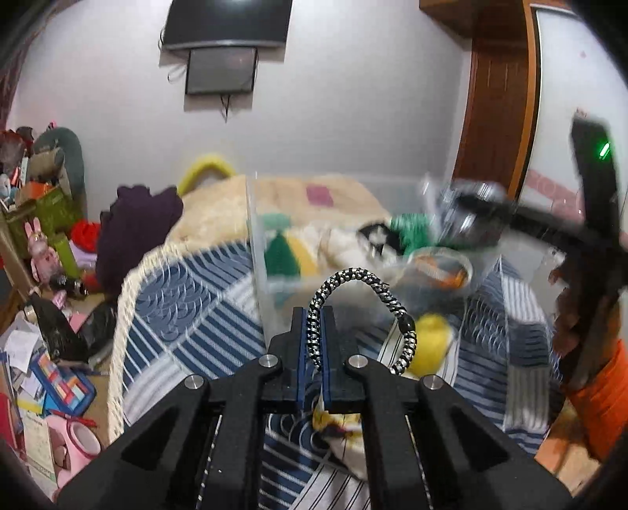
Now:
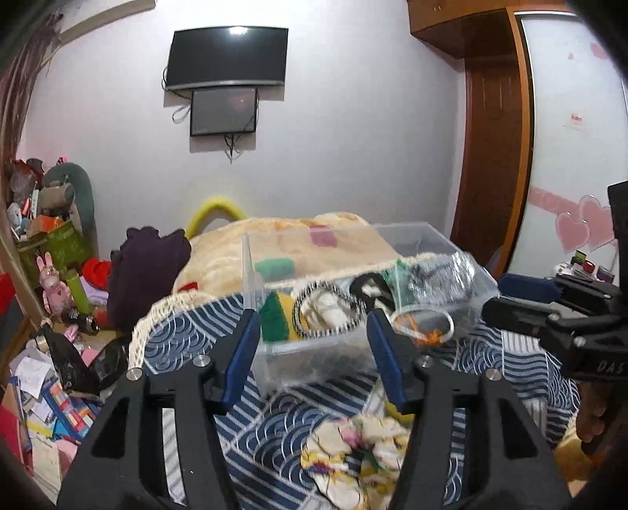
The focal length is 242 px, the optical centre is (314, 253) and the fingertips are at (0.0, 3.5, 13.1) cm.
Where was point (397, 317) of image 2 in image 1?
[414, 259]
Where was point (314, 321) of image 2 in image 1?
[323, 263]
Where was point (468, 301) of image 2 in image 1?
[481, 253]
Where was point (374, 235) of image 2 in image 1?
[370, 198]
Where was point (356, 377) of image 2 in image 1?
[369, 328]
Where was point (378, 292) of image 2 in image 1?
[386, 240]
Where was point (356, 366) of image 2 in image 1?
[367, 316]
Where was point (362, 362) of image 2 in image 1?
[372, 313]
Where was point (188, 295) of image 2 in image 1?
[183, 244]
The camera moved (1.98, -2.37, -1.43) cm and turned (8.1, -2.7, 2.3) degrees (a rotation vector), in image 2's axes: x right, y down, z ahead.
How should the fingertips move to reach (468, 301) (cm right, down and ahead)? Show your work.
Match in image 1: (481, 253)
Lens distortion: too large to triangulate
Depth ≈ 18.8 cm
Right of the camera ≈ 14.2 cm
Down from the camera ≈ 4.4 cm
From the fingertips = (right, down, depth) - fingertips = (14.2, 4.4, 18.8) - (0.0, 3.5, 13.1) = (14.2, 0.9, 5.7) cm
Between the fingers? no
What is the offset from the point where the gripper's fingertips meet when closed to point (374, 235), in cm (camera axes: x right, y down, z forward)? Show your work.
Match in image 1: (370, 198)
Lens distortion: too large to triangulate
Depth ≈ 31.9 cm
Right of the camera ≈ 8.1 cm
Down from the camera ≈ -2.5 cm
From the fingertips = (right, down, depth) - fingertips = (8.1, -2.5, 31.9) - (0.0, 3.5, 13.1) = (8.1, -6.0, 18.8) cm
Between the fingers? no
